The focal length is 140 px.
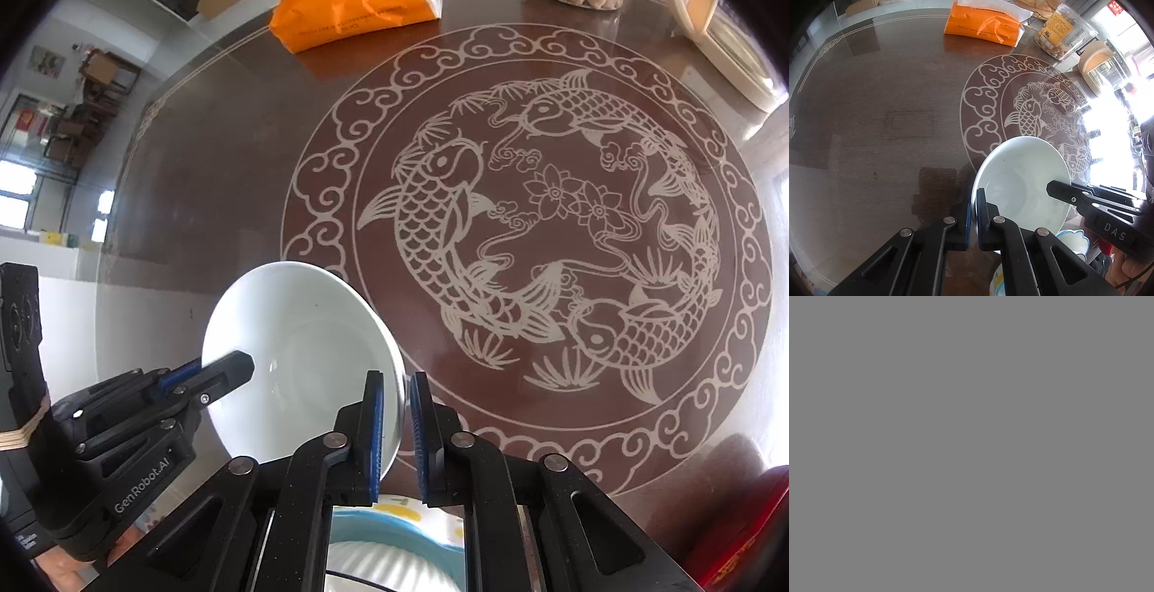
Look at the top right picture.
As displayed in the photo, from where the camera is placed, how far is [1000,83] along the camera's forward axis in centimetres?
19.2

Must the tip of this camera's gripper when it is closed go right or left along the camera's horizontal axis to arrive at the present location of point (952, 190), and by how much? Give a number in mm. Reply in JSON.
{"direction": "left", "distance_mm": 23}

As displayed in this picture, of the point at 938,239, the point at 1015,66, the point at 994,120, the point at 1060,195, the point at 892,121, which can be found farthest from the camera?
the point at 1015,66

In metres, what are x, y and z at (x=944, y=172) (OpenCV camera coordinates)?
(-0.032, 0.017, 0.154)

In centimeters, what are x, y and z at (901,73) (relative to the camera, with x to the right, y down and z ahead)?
(-10.3, -12.0, 15.7)

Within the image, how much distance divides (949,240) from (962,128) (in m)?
0.128

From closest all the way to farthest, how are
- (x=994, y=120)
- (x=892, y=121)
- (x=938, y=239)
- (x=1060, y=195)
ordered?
(x=938, y=239) → (x=1060, y=195) → (x=892, y=121) → (x=994, y=120)

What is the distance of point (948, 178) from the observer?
0.154 meters

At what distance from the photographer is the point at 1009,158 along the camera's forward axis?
0.506 feet

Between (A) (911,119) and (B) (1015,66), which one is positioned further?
(B) (1015,66)

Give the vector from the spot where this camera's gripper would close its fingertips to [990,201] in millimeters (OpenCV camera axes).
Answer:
(20, 17, 25)

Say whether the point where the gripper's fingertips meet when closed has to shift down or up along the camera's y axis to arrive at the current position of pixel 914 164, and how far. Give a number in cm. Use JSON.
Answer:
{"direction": "up", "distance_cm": 2.7}

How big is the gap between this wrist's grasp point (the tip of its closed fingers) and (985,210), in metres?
0.043

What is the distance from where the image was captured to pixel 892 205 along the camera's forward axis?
13.2 centimetres

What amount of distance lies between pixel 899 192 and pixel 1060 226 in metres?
0.183

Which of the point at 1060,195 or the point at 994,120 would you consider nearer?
the point at 1060,195

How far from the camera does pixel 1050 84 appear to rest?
0.226 metres

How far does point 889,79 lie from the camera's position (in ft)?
0.496

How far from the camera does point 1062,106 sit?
0.733 ft

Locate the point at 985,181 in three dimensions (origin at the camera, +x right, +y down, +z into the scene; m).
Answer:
(0.013, 0.027, 0.154)

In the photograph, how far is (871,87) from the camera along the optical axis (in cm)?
14.3

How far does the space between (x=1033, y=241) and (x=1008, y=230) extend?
17 mm

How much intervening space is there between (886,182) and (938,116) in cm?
9.8

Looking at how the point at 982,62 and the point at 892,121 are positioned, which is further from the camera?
the point at 982,62

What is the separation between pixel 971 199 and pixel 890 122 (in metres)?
0.131

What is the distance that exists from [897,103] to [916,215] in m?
0.138

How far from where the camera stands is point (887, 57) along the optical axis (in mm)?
154
